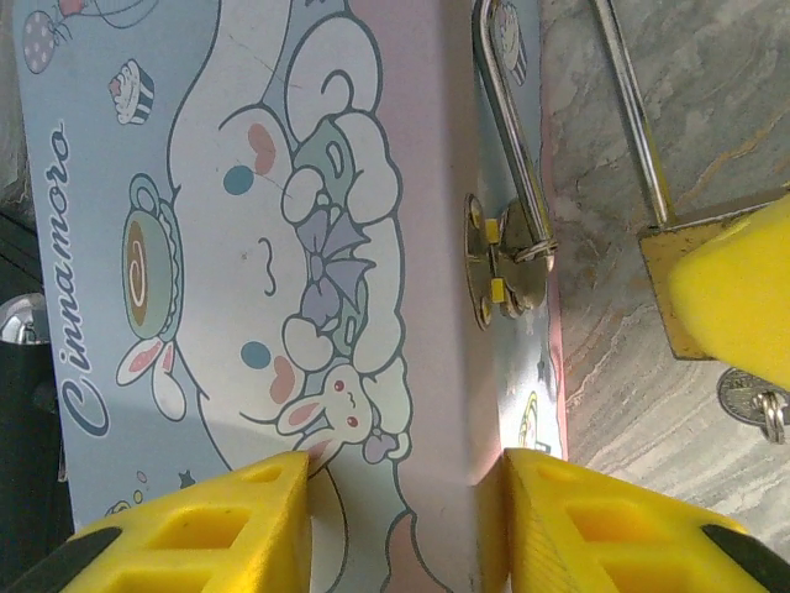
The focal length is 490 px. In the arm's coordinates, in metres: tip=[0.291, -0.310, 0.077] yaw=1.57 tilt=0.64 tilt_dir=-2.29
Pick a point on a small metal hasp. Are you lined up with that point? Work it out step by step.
Small metal hasp: at (500, 264)
Where the gripper would land if it went straight down: (402, 476)
Offset right in the image: about 0.015 m
Offset up in the image: about 0.040 m
Image right, in the arm's axes = (cos(yaw), sin(yaw)) = (cos(1.57), sin(1.57)) = (0.001, 1.000)
Image up, in the arm's axes = (-sin(yaw), cos(yaw)) = (-1.000, 0.001)
Move = offset right * image right + offset up * image up = 0.015 * (0.001, 1.000) + 0.040 * (-1.000, 0.001) = (-0.040, 0.015) m
Target = tip + move = (0.291, -0.310) + (-0.040, 0.015) = (0.251, -0.295) m
Distance to move = sqrt((-0.040)^2 + 0.015^2) = 0.043 m
Lined up (within 0.02 m)? 0.043 >= 0.02, so no
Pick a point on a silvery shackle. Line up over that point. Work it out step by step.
Silvery shackle: at (509, 136)
Where the gripper would land if it went straight down: (402, 476)
Offset right in the image: about 0.016 m
Offset up in the image: about 0.066 m
Image right, in the arm's axes = (cos(yaw), sin(yaw)) = (cos(1.57), sin(1.57)) = (0.001, 1.000)
Image up, in the arm's axes = (-sin(yaw), cos(yaw)) = (-1.000, 0.001)
Move = offset right * image right + offset up * image up = 0.016 * (0.001, 1.000) + 0.066 * (-1.000, 0.001) = (-0.066, 0.016) m
Target = tip + move = (0.291, -0.310) + (-0.066, 0.016) = (0.225, -0.294) m
Distance to move = sqrt((-0.066)^2 + 0.016^2) = 0.068 m
Lined up already (within 0.02 m)? 0.068 >= 0.02, so no
